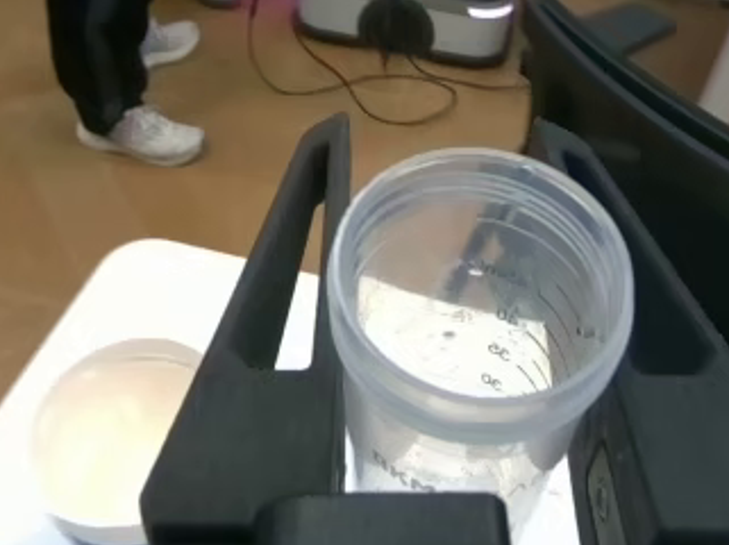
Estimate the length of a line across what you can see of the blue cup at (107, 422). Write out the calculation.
True size ≈ 7.3 cm
Edges: (74, 536), (132, 338)
Apparent size = √((132 − 74)² + (536 − 338)²) = 206 px
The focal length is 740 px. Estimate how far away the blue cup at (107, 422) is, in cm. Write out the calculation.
Distance from the camera = focal length × true size / apparent size = 740 × 7.3 / 206 = 26.2 cm
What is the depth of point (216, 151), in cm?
160.8
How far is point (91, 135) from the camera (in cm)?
156.1
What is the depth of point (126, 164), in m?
1.552
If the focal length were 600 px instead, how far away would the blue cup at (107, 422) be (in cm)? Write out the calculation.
Distance from the camera = focal length × true size / apparent size = 600 × 7.3 / 206 = 21.3 cm
